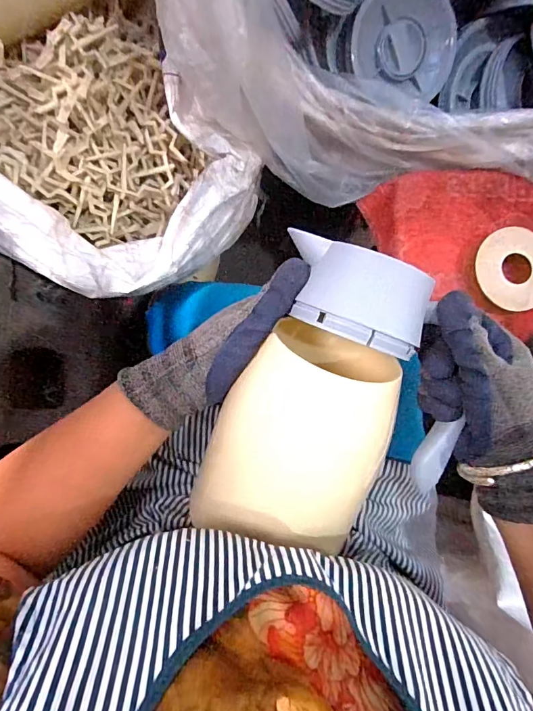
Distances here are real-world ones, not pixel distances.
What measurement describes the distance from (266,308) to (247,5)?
1.072ft

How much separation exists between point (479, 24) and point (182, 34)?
39.8 centimetres

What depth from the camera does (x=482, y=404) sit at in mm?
283

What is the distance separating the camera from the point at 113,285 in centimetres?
46.2

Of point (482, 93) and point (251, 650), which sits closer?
point (251, 650)

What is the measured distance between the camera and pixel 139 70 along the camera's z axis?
52.7 cm

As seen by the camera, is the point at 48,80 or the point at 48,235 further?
the point at 48,80

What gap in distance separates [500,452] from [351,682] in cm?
16.6

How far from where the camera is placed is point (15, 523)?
29.0 cm

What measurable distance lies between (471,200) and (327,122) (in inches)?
8.14

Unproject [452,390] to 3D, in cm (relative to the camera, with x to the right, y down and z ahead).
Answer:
(13.6, 2.6, 30.5)

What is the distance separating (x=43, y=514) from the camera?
0.986 ft

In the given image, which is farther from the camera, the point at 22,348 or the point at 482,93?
the point at 22,348

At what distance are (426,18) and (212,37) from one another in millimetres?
284

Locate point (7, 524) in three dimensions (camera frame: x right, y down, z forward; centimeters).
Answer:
(-18.3, 11.9, 28.7)

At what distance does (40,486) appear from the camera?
0.297 m

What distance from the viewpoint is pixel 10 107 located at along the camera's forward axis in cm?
49.9

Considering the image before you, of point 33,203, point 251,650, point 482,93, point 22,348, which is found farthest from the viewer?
point 22,348

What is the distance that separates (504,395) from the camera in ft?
0.904

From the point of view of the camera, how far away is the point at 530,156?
50.9 cm

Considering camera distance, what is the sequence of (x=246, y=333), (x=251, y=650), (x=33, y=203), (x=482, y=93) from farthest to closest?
(x=482, y=93) > (x=33, y=203) > (x=246, y=333) > (x=251, y=650)

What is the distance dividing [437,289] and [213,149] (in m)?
0.318

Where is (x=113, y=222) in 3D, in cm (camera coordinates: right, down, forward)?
(-19.4, -16.9, 52.3)
